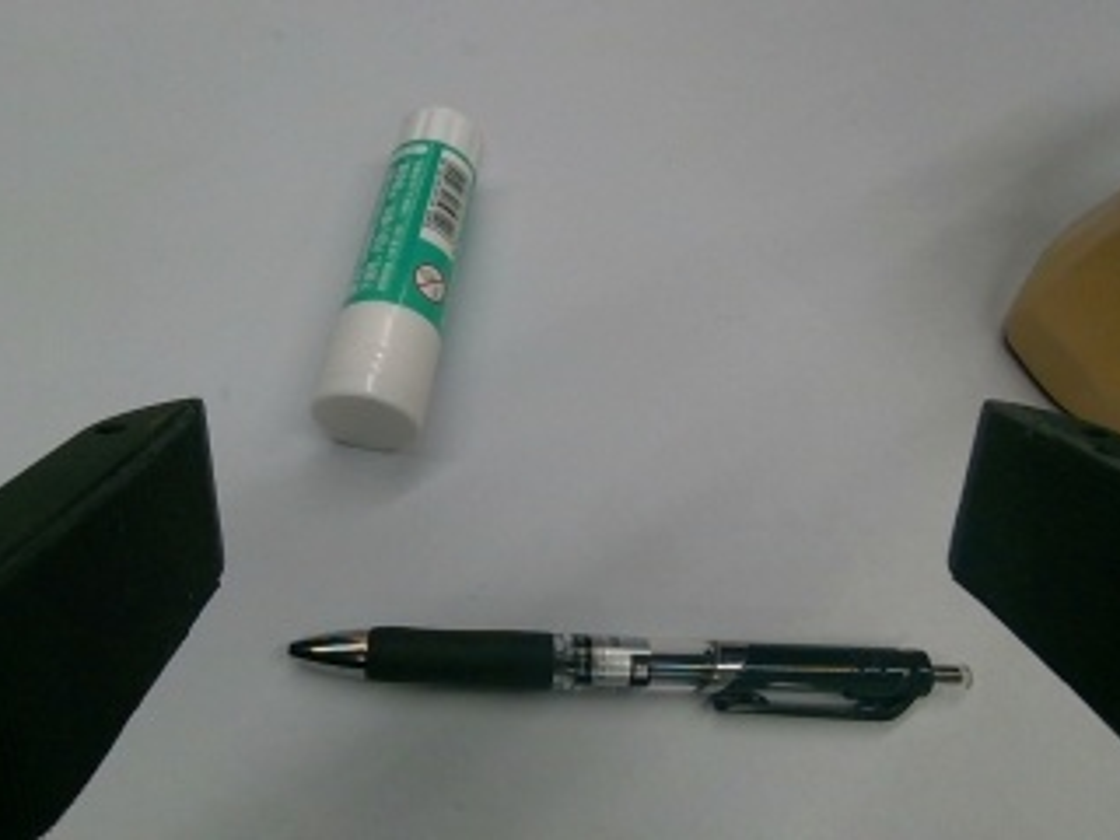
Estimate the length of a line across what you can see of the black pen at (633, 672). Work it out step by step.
Real size ≈ 13.9 cm
Edge pixels: (295, 656), (931, 687)
Size in the image = √((931 - 295)² + (687 - 656)²) = 637 px
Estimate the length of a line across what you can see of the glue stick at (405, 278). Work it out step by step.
Real size ≈ 2.2 cm
Edge pixels: (358, 266), (446, 290)
Size in the image = √((446 - 358)² + (290 - 266)²) = 91 px
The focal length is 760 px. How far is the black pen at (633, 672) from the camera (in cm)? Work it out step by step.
Distance = focal length · real size / size in the image = 760 · 13.9 / 637 = 16.6 cm
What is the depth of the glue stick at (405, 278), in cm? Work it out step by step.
Distance = focal length · real size / size in the image = 760 · 2.2 / 91 = 18.4 cm
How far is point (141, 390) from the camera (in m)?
0.183
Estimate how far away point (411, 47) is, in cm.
25.6
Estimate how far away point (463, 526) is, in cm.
17.9
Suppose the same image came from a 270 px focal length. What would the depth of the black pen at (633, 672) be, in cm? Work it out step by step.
Distance = focal length · real size / size in the image = 270 · 13.9 / 637 = 5.9 cm
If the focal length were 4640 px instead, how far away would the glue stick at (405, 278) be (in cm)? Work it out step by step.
Distance = focal length · real size / size in the image = 4640 · 2.2 / 91 = 112.2 cm
